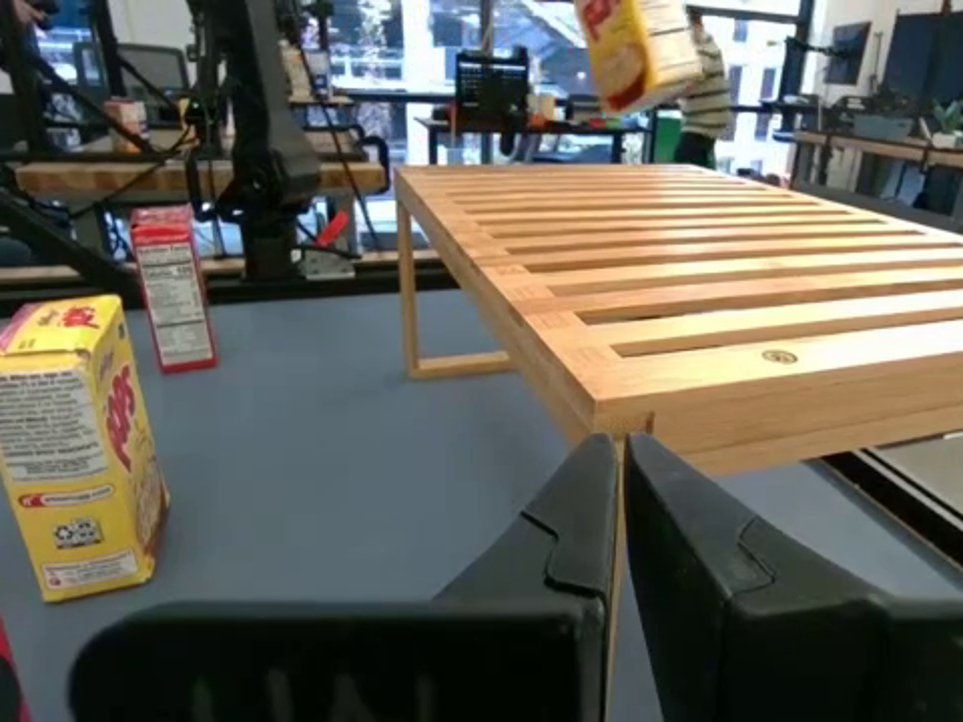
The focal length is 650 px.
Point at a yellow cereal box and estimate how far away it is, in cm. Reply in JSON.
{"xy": [55, 370], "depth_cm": 25.9}
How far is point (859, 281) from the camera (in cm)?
21.3
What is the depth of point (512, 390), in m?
0.540
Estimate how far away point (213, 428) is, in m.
0.452
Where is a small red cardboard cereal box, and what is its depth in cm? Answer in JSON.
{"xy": [169, 273], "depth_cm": 50.9}
